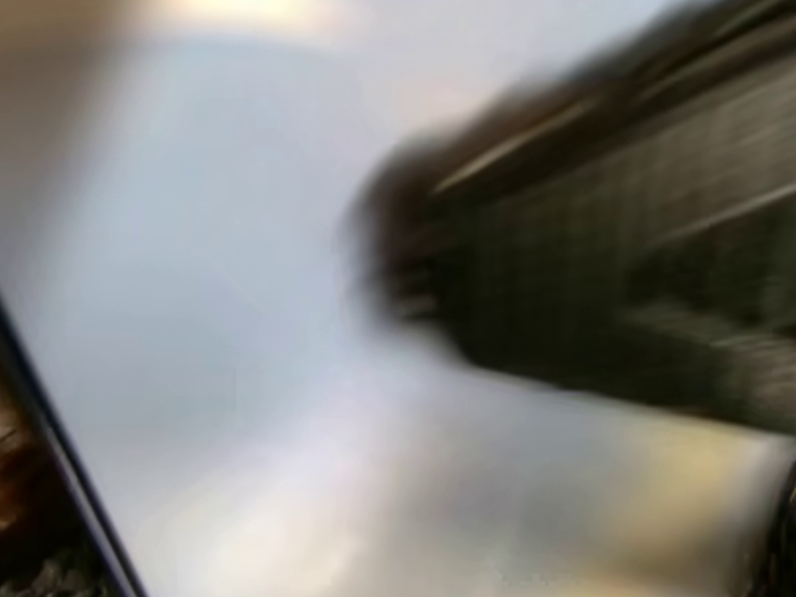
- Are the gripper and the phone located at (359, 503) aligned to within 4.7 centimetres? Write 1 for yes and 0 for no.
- 1
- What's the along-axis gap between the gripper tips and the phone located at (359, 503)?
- Ignoring sideways offset, the phone located at (359, 503) is ahead of the fingertips along the tool axis by 1.6 centimetres.
